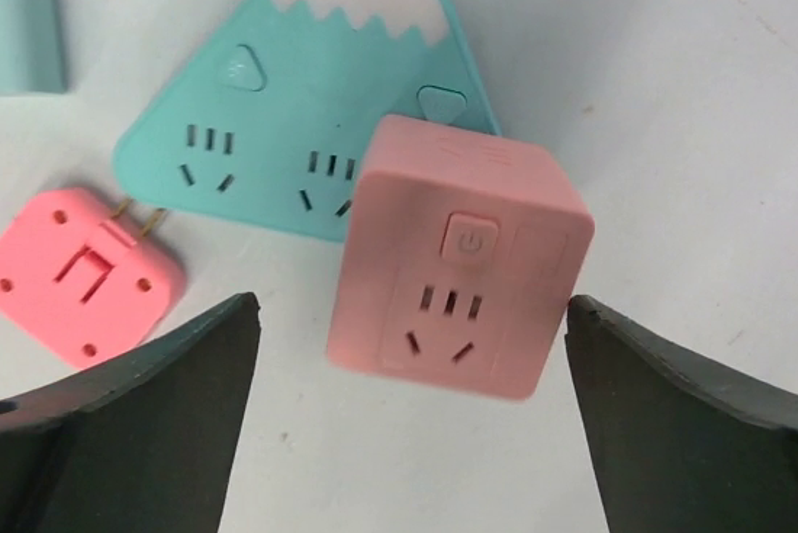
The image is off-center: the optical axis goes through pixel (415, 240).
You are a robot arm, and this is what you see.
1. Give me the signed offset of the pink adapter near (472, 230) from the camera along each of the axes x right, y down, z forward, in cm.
(1.3, -0.2, 13.6)
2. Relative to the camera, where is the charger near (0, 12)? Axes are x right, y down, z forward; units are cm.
(-14.0, -7.7, 18.9)
